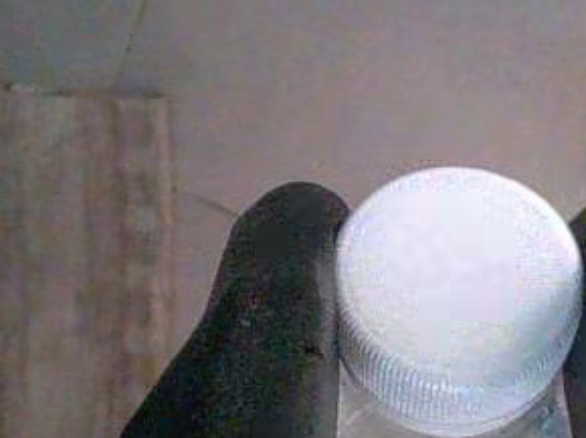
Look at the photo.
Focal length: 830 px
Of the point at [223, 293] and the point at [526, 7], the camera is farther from the point at [526, 7].
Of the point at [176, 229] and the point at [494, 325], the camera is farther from the point at [176, 229].
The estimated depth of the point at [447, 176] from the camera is 9.0 centimetres.
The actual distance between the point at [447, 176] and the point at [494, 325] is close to 1.8 centimetres.
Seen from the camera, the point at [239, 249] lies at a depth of 8.5 centimetres.
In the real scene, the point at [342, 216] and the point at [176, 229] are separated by 62.6 centimetres, point to point.
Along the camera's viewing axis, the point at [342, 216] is 9.3 centimetres out.
